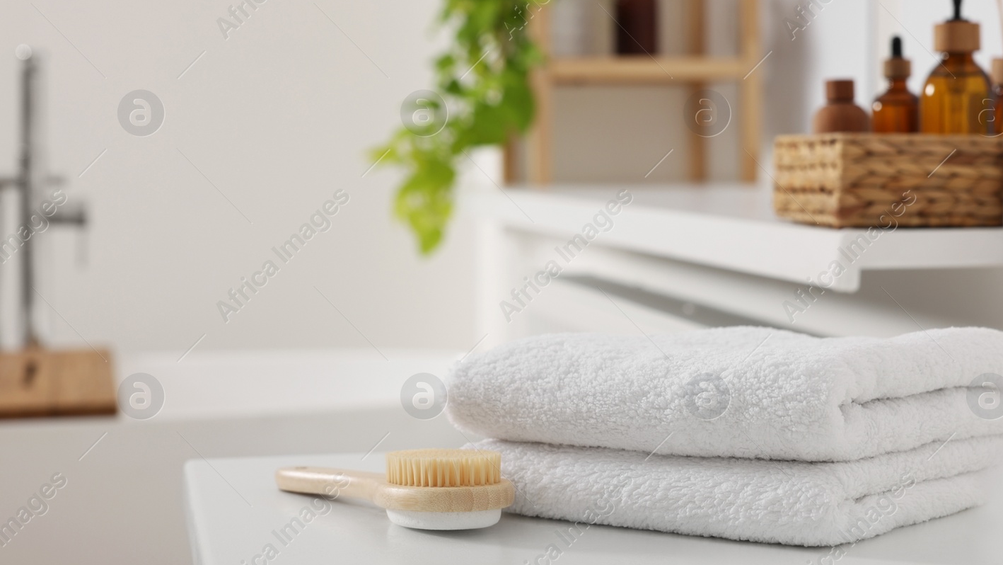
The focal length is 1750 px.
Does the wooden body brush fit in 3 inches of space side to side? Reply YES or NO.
YES.

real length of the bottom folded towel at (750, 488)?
I'd say 13.6 inches.

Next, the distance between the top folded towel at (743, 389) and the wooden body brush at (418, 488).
Straight line: 8.7 inches.

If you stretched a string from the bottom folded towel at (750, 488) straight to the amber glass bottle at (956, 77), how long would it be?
21.6 inches or so.

